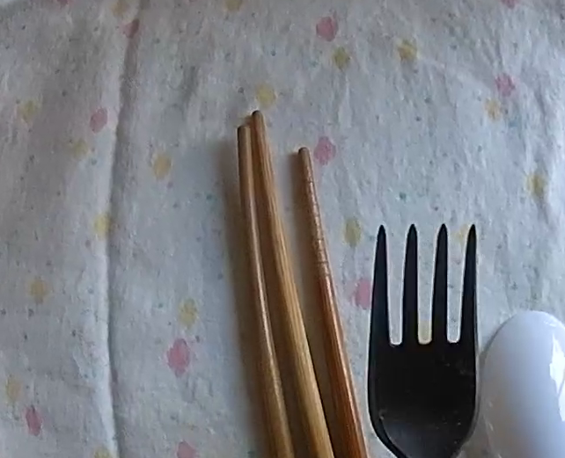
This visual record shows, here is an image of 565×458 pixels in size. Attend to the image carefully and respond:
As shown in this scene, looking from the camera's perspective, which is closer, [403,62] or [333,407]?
[333,407]

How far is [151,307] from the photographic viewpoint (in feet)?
0.562

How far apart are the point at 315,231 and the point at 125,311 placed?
0.067m

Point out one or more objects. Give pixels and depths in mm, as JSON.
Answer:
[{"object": "white spoon", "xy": [538, 396], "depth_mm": 148}, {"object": "large black fork", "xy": [423, 352], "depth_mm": 117}, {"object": "flowered cloth", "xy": [63, 212], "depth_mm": 183}]

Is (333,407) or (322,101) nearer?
(333,407)

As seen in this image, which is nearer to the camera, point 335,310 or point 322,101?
point 335,310

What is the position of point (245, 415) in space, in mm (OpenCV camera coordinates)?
(-12, 56, 158)

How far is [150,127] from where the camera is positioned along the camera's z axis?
188mm

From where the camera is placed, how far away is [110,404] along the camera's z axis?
164 millimetres

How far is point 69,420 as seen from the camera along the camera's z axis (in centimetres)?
16.4

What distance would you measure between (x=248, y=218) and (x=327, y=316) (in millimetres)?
39

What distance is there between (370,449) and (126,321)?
3.48 inches

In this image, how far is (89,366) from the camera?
16.8 cm

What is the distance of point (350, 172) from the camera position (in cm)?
17.6

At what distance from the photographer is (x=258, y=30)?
195 mm

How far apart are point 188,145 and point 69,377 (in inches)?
3.38

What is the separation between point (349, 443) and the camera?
151 millimetres

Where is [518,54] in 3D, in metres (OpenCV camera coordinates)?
(0.083, -0.070, 0.184)
